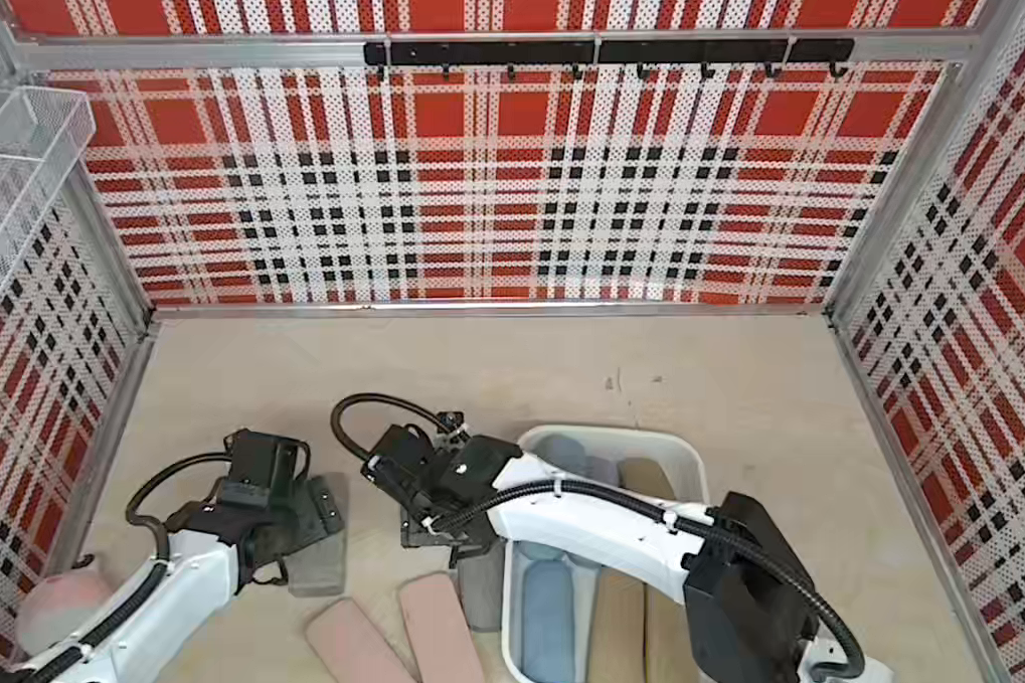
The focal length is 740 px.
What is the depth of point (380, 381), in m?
1.154
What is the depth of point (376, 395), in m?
0.787
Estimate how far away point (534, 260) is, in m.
1.240
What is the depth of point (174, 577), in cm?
54.8
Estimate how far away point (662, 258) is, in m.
1.230
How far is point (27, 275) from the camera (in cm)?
97.5
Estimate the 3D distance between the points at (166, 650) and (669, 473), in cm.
68.7
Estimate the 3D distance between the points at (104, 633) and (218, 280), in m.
0.855
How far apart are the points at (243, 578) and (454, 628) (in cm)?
32.5
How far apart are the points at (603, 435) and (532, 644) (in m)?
0.293
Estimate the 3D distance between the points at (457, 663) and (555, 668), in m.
0.112
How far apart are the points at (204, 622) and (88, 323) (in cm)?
72.1
